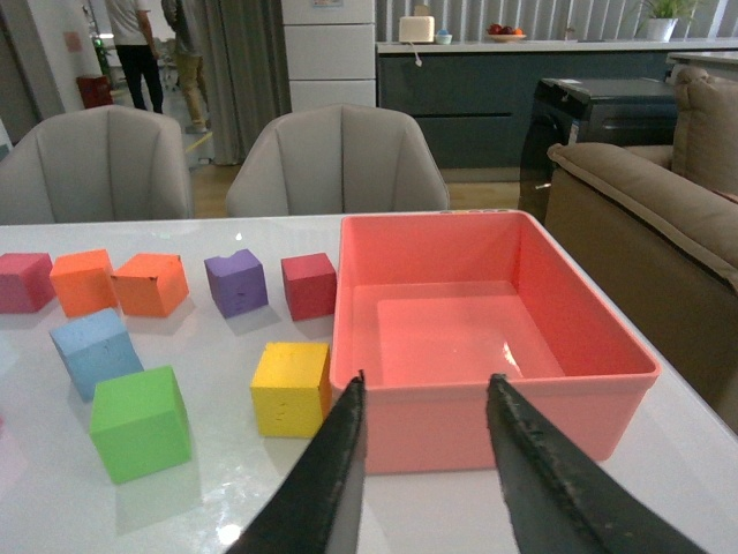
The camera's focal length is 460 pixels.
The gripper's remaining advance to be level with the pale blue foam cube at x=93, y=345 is 0.27 m.
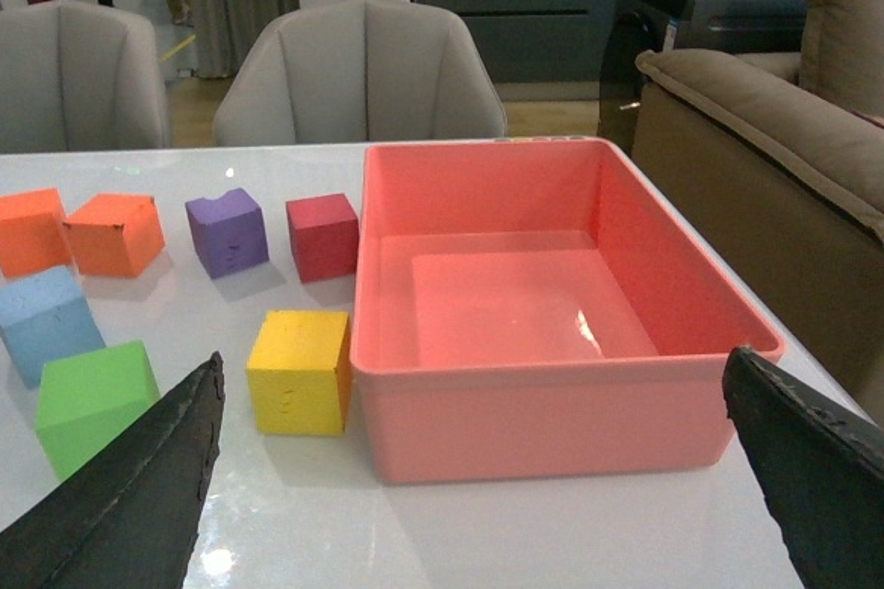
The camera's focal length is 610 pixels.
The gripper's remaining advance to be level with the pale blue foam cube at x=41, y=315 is 0.27 m.
